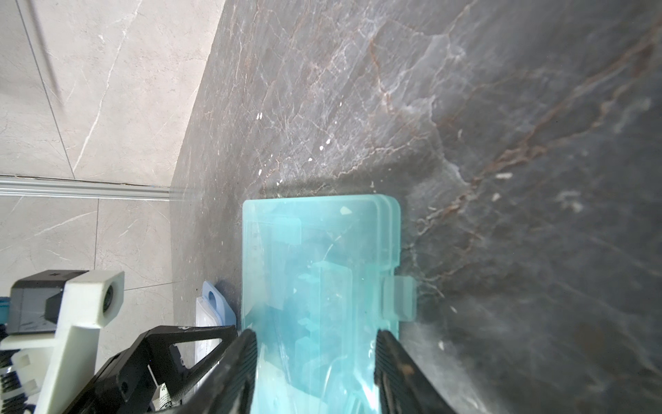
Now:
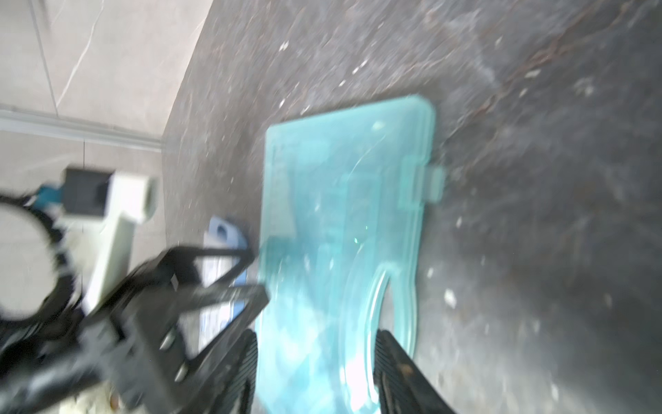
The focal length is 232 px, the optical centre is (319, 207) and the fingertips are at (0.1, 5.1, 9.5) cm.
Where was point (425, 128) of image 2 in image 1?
[390, 229]
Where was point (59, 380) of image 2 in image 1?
out of view
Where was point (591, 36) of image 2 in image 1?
[568, 139]
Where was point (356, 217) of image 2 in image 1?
[332, 312]
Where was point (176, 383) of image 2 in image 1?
out of view
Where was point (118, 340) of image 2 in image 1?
out of view
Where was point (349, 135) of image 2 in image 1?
[319, 218]
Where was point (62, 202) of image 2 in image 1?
[8, 321]
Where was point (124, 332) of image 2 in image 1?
out of view
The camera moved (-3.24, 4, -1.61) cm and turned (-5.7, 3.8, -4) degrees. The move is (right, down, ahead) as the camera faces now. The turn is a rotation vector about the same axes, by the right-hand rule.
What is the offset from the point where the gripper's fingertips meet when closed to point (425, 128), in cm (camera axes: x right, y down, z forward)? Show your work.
Match in image 1: (390, 229)
Lens distortion: small, but non-square pixels can throw off triangulation
Depth ≈ 13.4 cm
Right of the camera ≈ 6.2 cm
Down from the camera ≈ -4.2 cm
Offset = (right, down, depth) − fingertips = (6.2, -4.2, 13.4) − (0.1, 5.1, 9.5) = (6.1, -9.3, 3.9) cm
Between the fingers? no
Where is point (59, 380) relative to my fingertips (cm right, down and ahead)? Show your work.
Match in image 1: out of view, so can't triangulate
Depth ≈ 14.5 cm
Right of the camera ≈ -16.3 cm
Down from the camera ≈ 10.1 cm
Offset = (right, down, depth) − fingertips = (-16.3, 10.1, 14.5) − (0.1, 5.1, 9.5) = (-16.4, 5.0, 5.0) cm
Between the fingers? no
